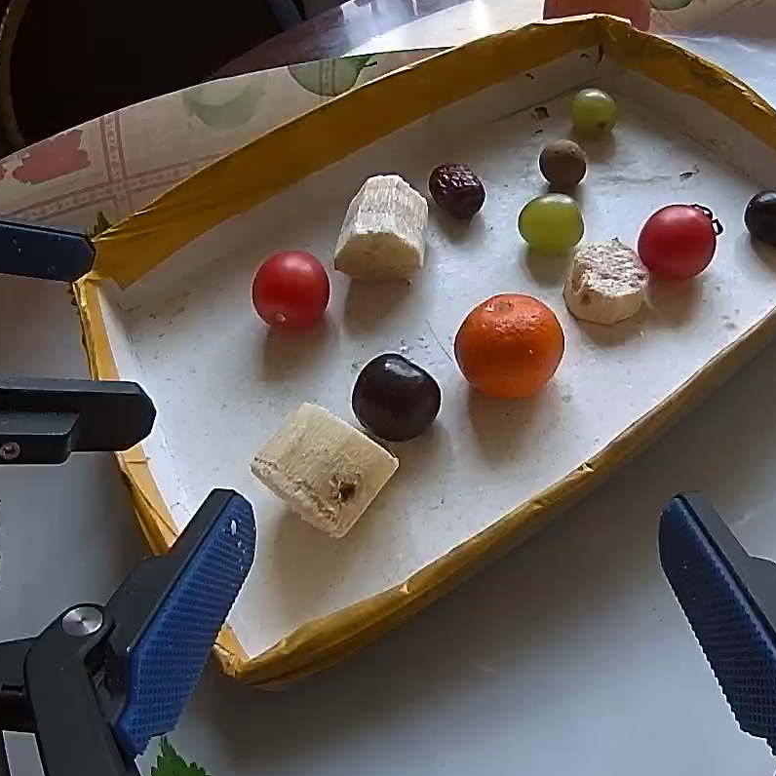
What's the actual width across the small orange fruit at pixel <511, 338> (m)?
Answer: 0.035
Which of the small orange fruit at pixel <511, 338> and the cherry tomato at pixel <289, 282> is the camera farther from?
Answer: cherry tomato
Checking: how far is the small orange fruit at pixel <511, 338> from the cherry tomato at pixel <289, 282> (m)?
Answer: 0.087
Tell me the distance from the viewpoint to the shallow yellow-rimmed tray. (Unit: m)
Answer: 0.243
